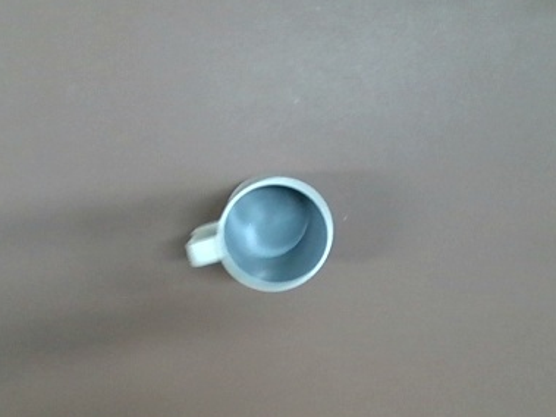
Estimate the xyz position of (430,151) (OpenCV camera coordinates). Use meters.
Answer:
(0.130, -0.048, 0.503)

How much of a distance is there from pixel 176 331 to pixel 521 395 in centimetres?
33.1

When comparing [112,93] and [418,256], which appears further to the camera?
[418,256]

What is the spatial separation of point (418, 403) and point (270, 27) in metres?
0.365

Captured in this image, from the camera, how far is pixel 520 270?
20.59 inches

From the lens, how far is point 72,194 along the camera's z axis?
1.601ft

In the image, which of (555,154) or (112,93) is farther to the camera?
(555,154)

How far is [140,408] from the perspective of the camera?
1.702ft

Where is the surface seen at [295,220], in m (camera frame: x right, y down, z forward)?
(0.015, 0.011, 0.497)

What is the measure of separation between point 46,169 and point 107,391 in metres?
0.212

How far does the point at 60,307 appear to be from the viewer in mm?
501

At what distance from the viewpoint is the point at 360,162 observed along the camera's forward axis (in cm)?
50.1

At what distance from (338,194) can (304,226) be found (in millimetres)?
41

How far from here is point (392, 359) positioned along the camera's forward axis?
527mm

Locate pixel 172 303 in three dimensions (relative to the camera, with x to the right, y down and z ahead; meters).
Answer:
(-0.096, 0.086, 0.507)

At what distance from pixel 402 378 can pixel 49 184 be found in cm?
36.7

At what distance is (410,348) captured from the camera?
0.527 m

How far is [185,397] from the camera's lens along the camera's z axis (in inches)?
20.47

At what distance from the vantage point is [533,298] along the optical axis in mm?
528

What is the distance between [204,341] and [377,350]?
0.160 meters
